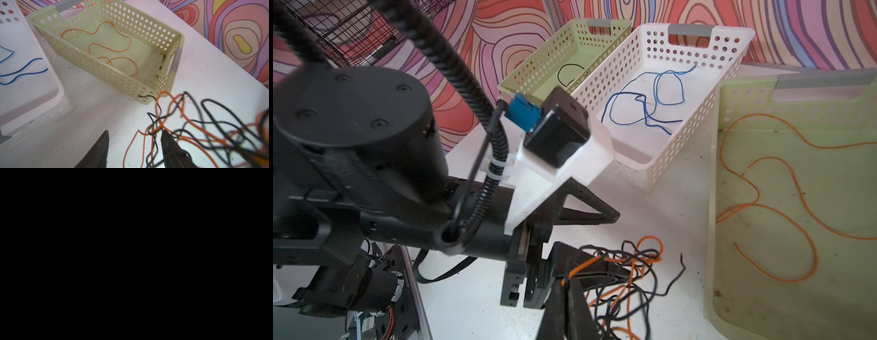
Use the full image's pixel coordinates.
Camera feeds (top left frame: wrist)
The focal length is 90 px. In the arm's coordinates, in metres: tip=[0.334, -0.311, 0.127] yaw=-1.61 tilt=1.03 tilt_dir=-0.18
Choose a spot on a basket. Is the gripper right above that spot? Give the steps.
Basket: at (180, 37)
Spot straight below the gripper: (121, 140)
Error right in the image ≈ 0.140 m
Error up in the image ≈ 0.230 m
Image right, in the arm's axes = (cos(yaw), sin(yaw)) = (cos(-1.61), sin(-1.61)) = (-0.039, -0.999)
Image up, in the arm's axes = (-sin(yaw), cos(yaw)) = (0.999, -0.039)
Move = error right * image right + error up * image up = 0.140 * (-0.039, -0.999) + 0.230 * (0.999, -0.039) = (0.224, -0.149) m
New position = tip + move = (0.334, -0.311) + (0.224, -0.149) = (0.558, -0.460) m
Distance to move = sqrt(0.224^2 + (-0.149)^2) = 0.269 m
Lined up (within 0.02 m)? 0.269 >= 0.02, so no
